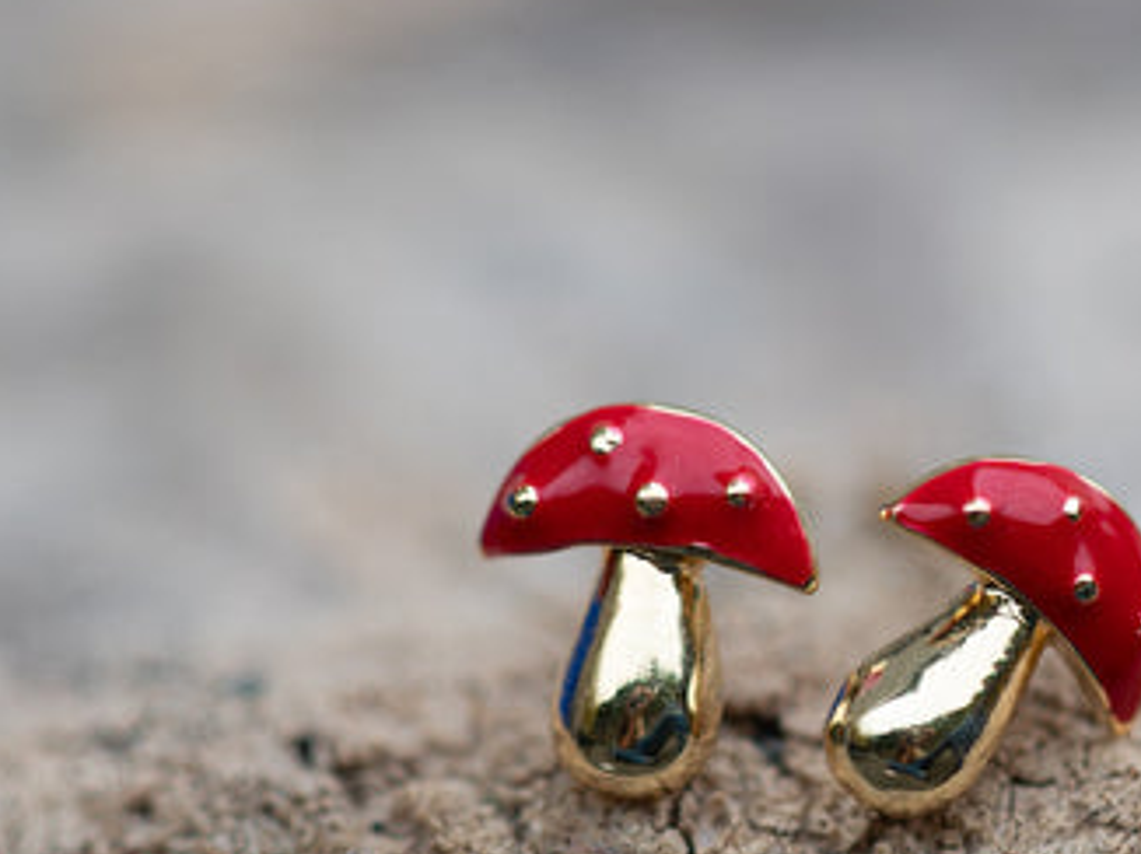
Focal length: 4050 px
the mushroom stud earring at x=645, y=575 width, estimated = 1.0 centimetres
